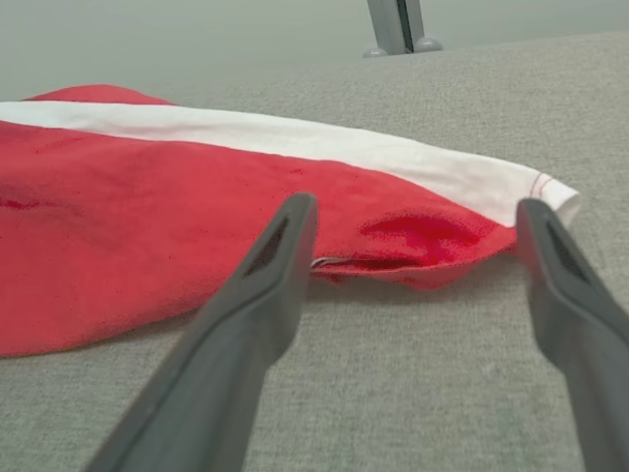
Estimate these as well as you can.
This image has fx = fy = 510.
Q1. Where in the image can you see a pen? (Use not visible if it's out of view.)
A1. not visible

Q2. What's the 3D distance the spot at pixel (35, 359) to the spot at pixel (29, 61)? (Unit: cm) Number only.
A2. 72

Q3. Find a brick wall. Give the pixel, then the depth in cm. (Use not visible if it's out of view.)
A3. not visible

